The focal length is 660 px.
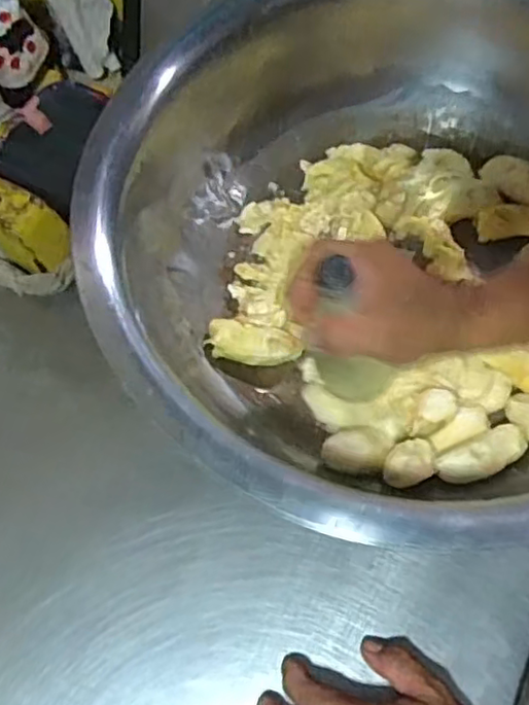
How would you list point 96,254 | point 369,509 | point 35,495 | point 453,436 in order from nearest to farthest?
point 369,509 < point 96,254 < point 453,436 < point 35,495

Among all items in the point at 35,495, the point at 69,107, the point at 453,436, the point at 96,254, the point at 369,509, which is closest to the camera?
the point at 369,509

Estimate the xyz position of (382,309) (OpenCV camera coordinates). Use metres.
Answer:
(0.079, -0.029, 0.432)

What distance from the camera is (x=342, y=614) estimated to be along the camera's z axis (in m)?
0.497

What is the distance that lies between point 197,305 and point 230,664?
292mm

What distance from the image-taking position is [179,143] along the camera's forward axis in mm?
605

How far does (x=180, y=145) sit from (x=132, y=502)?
321mm

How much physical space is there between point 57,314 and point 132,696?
338mm

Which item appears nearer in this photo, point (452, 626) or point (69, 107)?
point (452, 626)

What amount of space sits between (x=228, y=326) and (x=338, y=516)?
8.93 inches

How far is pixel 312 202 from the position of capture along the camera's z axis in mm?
643

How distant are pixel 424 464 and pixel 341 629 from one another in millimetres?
138

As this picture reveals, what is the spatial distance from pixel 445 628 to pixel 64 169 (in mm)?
576

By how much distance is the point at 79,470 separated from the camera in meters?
0.583

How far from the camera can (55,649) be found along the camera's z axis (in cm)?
51.3

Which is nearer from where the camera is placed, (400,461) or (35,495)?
(400,461)

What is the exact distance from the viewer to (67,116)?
70.7cm

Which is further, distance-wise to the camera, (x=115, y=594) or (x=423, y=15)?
(x=423, y=15)

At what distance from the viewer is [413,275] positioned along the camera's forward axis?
1.429 ft

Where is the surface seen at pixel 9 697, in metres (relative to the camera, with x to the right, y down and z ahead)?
(-0.184, 0.251, 0.500)

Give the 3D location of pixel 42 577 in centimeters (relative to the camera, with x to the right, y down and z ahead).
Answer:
(-17.5, 17.9, 54.1)

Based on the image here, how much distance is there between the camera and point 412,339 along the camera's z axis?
43.7 centimetres

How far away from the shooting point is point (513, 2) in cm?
56.5
